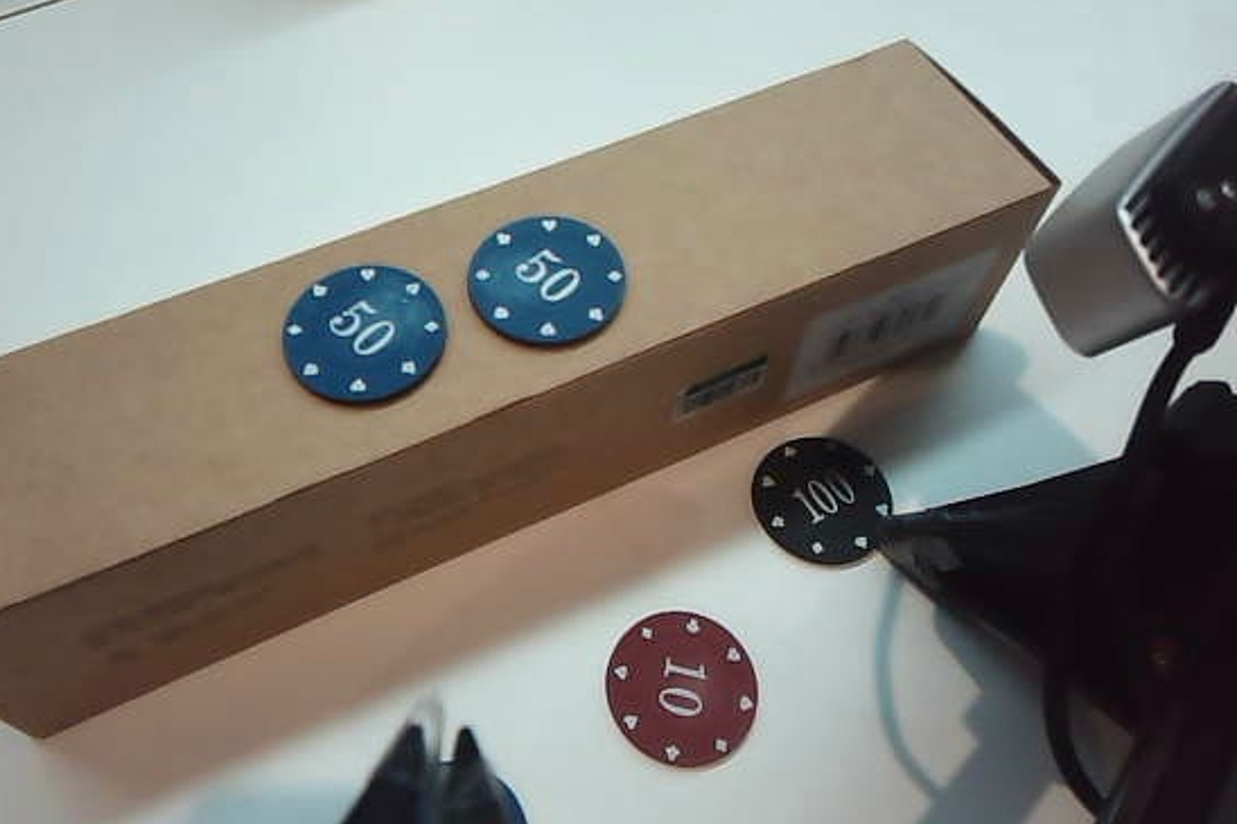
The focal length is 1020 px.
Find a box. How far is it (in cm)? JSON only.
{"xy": [472, 382], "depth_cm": 23.7}
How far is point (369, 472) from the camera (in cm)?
23.0
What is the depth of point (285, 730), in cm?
26.0
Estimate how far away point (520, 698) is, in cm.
26.3
